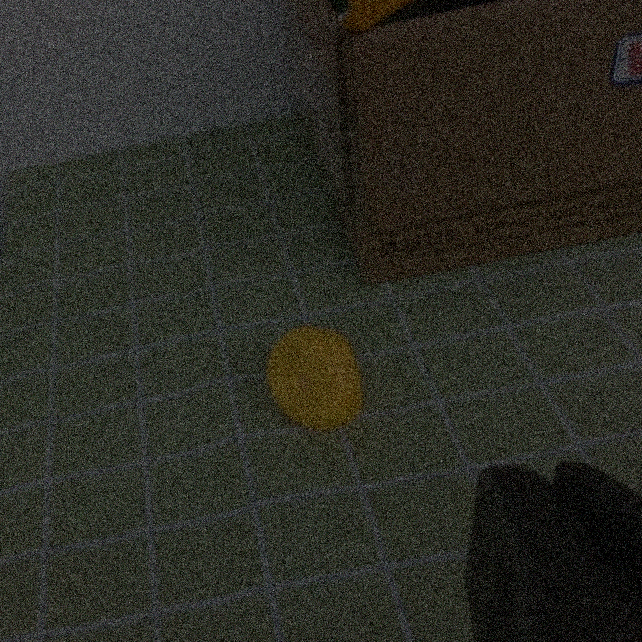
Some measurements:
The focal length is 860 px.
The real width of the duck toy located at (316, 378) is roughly 48 mm.
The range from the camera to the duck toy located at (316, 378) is 411 mm.
